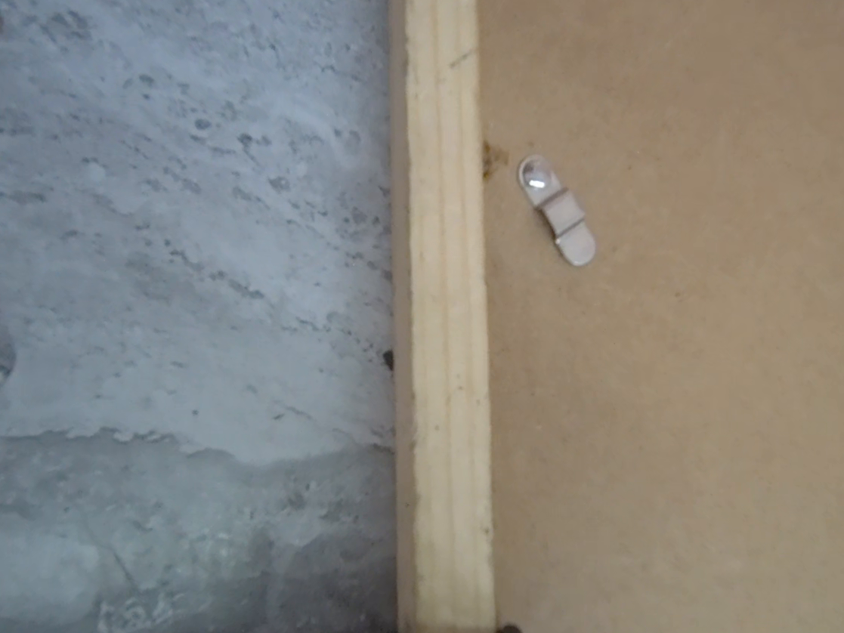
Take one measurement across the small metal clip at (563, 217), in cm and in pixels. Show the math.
Actual size ≈ 2.4 cm
Endpoints: (527, 156), (589, 261)
Apparent size = sqrt((589 - 527)^2 + (261 - 156)^2) = 122 px
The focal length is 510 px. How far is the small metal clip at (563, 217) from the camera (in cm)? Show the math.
Distance = focal length * actual size / apparent size = 510 * 2.4 / 122 = 10.0 cm
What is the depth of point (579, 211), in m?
0.11
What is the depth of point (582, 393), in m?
0.11
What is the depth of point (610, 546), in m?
0.11
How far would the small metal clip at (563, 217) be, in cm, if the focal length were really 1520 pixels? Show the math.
Distance = focal length * actual size / apparent size = 1520 * 2.4 / 122 = 29.9 cm
